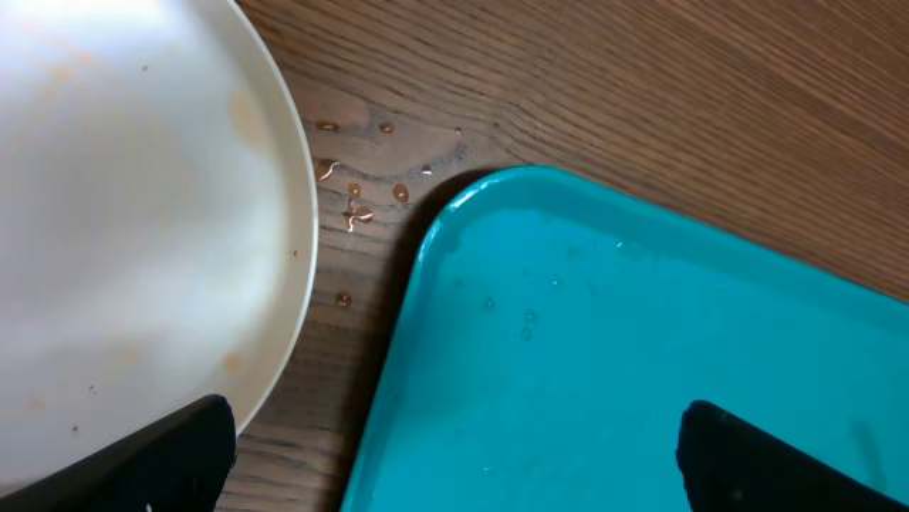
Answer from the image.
| fingertips → the white plate @ (128, 214) (mm) | 121 |
